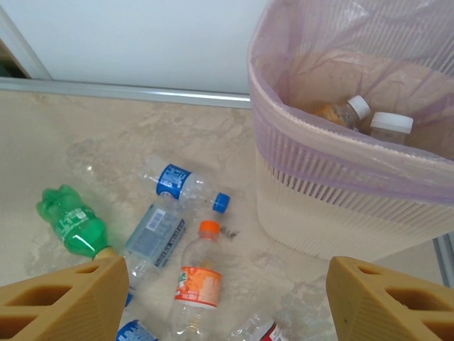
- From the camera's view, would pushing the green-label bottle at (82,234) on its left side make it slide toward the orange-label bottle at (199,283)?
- Yes.
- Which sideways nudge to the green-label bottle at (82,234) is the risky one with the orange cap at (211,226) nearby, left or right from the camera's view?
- Right.
